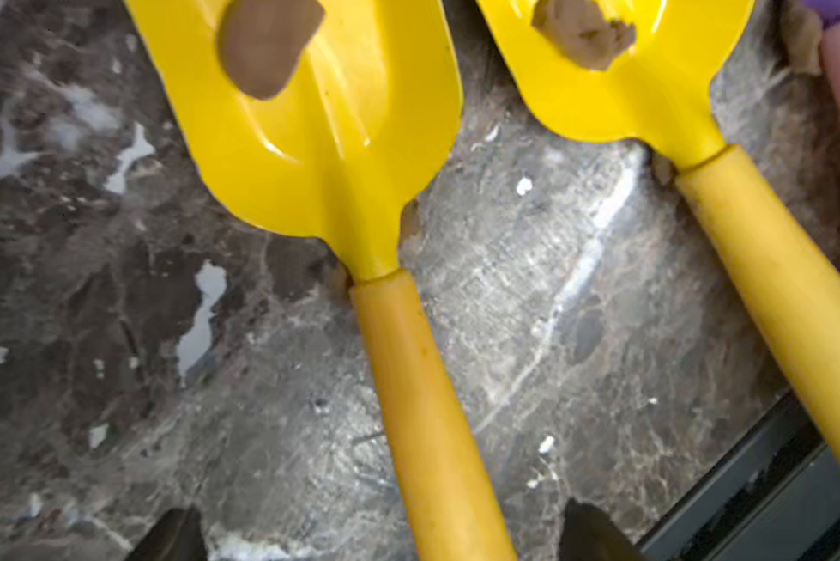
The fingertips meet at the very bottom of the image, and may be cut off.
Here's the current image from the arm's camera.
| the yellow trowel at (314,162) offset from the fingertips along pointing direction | 0.08 m. |
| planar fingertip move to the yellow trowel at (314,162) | Left by 0.02 m / up by 0.03 m. |
